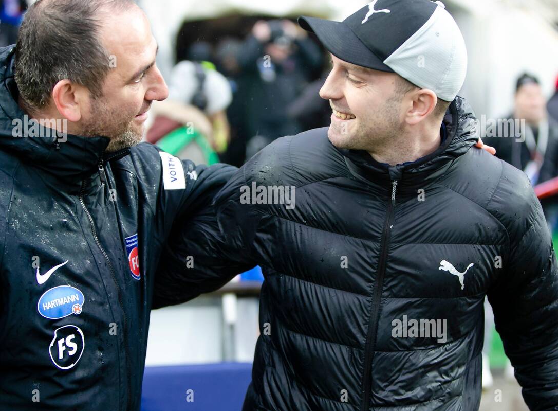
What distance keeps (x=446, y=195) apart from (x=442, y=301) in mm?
326

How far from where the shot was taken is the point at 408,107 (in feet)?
7.77

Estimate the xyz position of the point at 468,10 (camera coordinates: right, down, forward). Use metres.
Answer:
(2.11, -2.17, 8.64)

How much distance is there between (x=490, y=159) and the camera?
247cm

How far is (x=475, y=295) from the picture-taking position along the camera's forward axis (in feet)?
7.99

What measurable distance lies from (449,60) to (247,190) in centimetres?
75

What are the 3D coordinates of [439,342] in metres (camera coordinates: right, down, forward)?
(0.50, 0.43, 2.42)

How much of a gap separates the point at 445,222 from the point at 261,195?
588mm

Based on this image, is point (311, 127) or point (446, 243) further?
point (311, 127)

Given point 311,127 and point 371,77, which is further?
point 311,127

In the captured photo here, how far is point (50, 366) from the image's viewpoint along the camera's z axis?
2188 mm

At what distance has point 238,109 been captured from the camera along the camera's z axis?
708cm

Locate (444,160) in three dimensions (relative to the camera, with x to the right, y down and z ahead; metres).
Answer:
(0.50, -0.13, 2.33)

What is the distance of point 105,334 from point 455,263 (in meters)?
1.08

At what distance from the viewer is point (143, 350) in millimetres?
2453

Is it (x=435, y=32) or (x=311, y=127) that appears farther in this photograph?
(x=311, y=127)

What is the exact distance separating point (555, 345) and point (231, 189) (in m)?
1.20

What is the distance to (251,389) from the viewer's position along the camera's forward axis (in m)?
2.68

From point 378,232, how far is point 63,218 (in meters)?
0.94

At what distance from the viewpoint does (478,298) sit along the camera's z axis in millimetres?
2456

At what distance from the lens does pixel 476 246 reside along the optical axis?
93.7 inches
